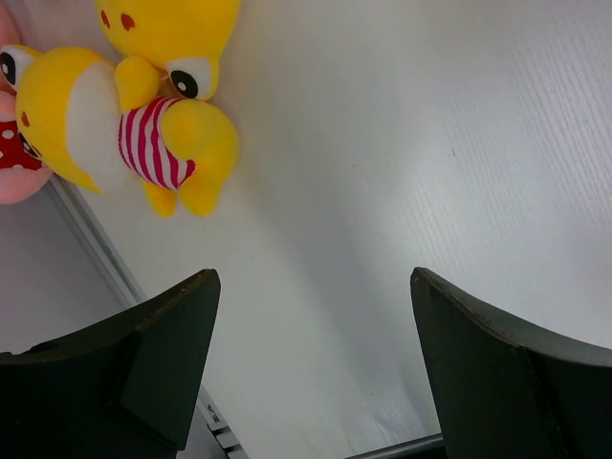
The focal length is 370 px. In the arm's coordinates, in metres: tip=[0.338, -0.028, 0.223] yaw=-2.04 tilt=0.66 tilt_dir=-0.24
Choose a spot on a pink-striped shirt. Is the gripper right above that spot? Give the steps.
Pink-striped shirt: pixel (143, 150)
Going straight down, the gripper lands at: (353, 200)
Gap right in the picture ≈ -0.157 m
Gap up in the picture ≈ 0.047 m
Picture right, in the arm's axes = (cos(yaw), sin(yaw)) = (cos(-2.04), sin(-2.04)) = (-0.452, -0.892)
Picture up, in the arm's axes = (-sin(yaw), cos(yaw)) = (0.892, -0.452)
Move = gap right · picture right + gap up · picture up = -0.157 · (-0.452, -0.892) + 0.047 · (0.892, -0.452) = (0.113, 0.119) m
New position = tip + move = (0.338, -0.028) + (0.113, 0.119) = (0.451, 0.091) m
Length of the move = √(0.113² + 0.119²) = 0.164 m
Lined up (within 0.02 m)? 0.164 ≥ 0.02, so no
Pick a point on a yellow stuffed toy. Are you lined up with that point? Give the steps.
Yellow stuffed toy: pixel (98, 124)
Going straight down, the gripper lands at: (353, 200)
Gap right in the picture ≈ -0.189 m
Gap up in the picture ≈ 0.067 m
Picture right, in the arm's axes = (cos(yaw), sin(yaw)) = (cos(-2.04), sin(-2.04)) = (-0.452, -0.892)
Picture up, in the arm's axes = (-sin(yaw), cos(yaw)) = (0.892, -0.452)
Move = gap right · picture right + gap up · picture up = -0.189 · (-0.452, -0.892) + 0.067 · (0.892, -0.452) = (0.145, 0.138) m
New position = tip + move = (0.338, -0.028) + (0.145, 0.138) = (0.483, 0.110) m
Length of the move = √(0.145² + 0.138²) = 0.200 m
Lined up (within 0.02 m)? 0.200 ≥ 0.02, so no
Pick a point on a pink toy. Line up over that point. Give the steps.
Pink toy: pixel (24, 174)
Going straight down, the gripper lands at: (353, 200)
Gap right in the picture ≈ -0.304 m
Gap up in the picture ≈ 0.025 m
Picture right, in the arm's axes = (cos(yaw), sin(yaw)) = (cos(-2.04), sin(-2.04)) = (-0.452, -0.892)
Picture up, in the arm's axes = (-sin(yaw), cos(yaw)) = (0.892, -0.452)
Move = gap right · picture right + gap up · picture up = -0.304 · (-0.452, -0.892) + 0.025 · (0.892, -0.452) = (0.160, 0.260) m
New position = tip + move = (0.338, -0.028) + (0.160, 0.260) = (0.498, 0.232) m
Length of the move = √(0.160² + 0.260²) = 0.305 m
Lined up before moving (within 0.02 m)? 0.305 ≥ 0.02, so no
